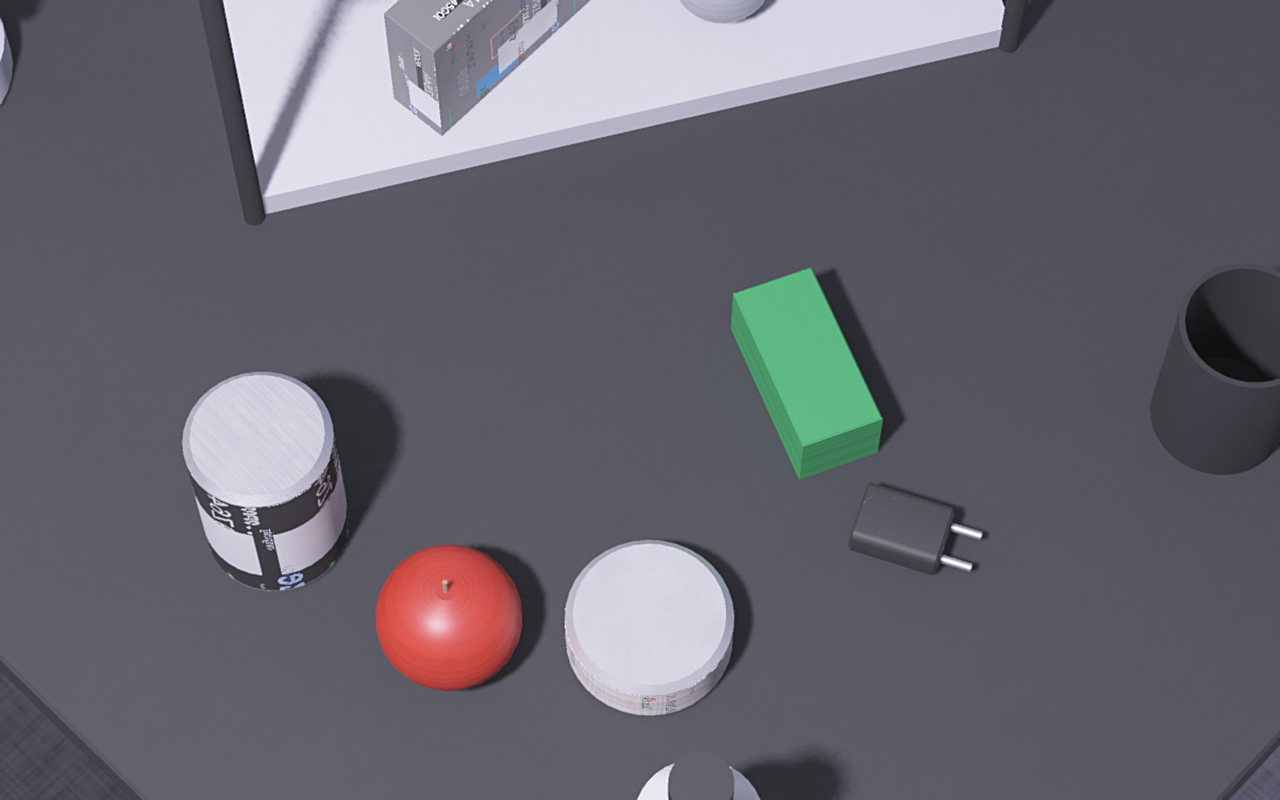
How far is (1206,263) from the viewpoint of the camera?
1.743 metres

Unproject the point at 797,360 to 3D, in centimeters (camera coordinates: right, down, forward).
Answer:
(8.2, -2.1, 166.9)

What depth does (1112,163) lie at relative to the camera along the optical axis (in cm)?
177.1

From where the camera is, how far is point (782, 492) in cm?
167.9

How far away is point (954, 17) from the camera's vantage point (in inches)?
70.63

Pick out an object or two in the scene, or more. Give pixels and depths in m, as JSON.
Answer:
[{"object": "can", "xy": [267, 480], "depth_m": 1.559}, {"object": "plug", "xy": [905, 530], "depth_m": 1.647}]

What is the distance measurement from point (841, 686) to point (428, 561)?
221mm

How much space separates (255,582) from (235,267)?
0.194 meters

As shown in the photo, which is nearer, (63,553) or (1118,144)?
(63,553)

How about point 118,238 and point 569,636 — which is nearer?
point 569,636

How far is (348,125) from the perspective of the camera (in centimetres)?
176.0

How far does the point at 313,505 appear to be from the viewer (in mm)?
1582

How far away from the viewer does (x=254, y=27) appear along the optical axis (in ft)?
5.870

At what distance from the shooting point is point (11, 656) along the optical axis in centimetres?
163.5

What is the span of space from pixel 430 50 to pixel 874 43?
0.860 ft

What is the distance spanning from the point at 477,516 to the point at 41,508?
0.747 ft

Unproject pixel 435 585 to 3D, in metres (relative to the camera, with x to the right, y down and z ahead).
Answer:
(-0.101, 0.091, 1.581)
